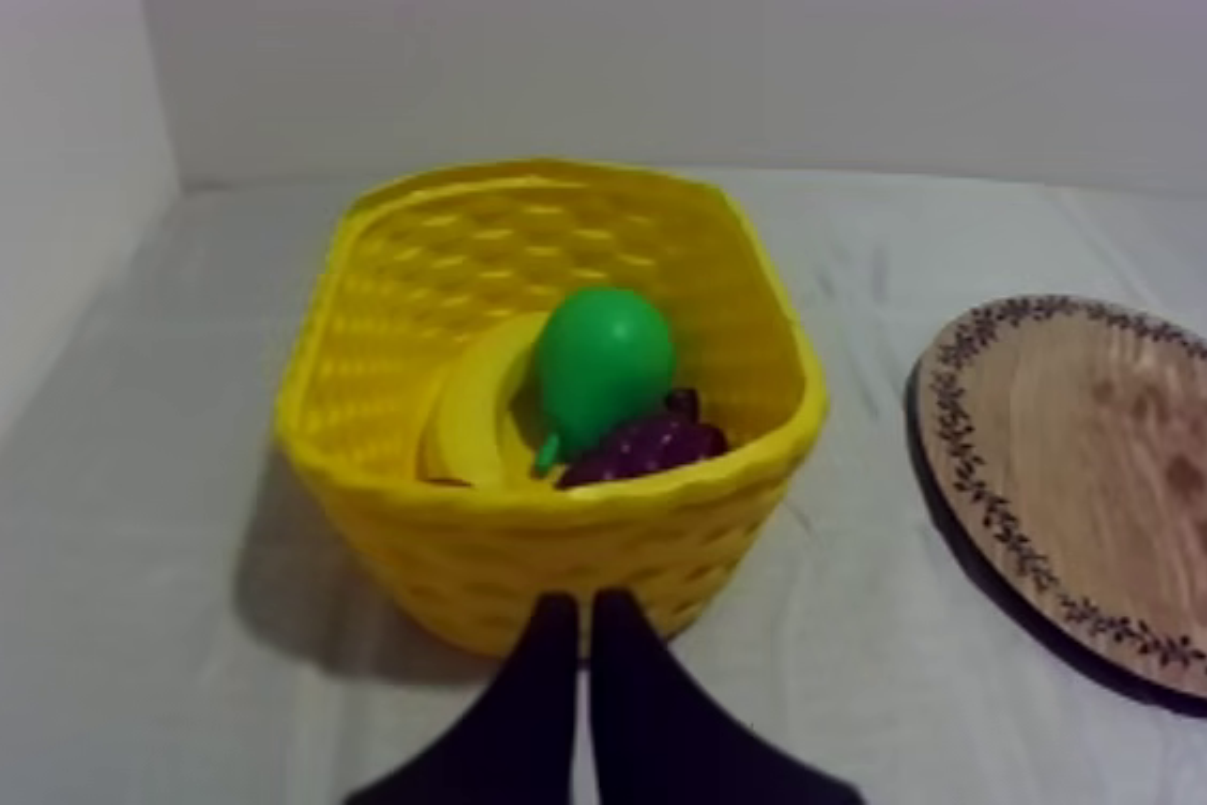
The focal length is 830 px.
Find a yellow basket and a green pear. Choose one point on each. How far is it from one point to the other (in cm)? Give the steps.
Yellow basket: at (486, 547), depth ≈ 23.4 cm
Green pear: at (602, 360), depth ≈ 36.2 cm
Difference across the image ≈ 7.2 cm
Depth difference = 36.2 - 23.4 = 12.8 cm
Straight-line distance = √(difference across the image² + depth difference²) = √(7.2² + 12.8²) = 14.7 cm
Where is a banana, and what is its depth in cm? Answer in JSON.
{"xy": [476, 403], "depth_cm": 38.7}
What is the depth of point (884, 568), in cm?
33.5
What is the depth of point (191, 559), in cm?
34.2
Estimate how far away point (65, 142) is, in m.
0.459
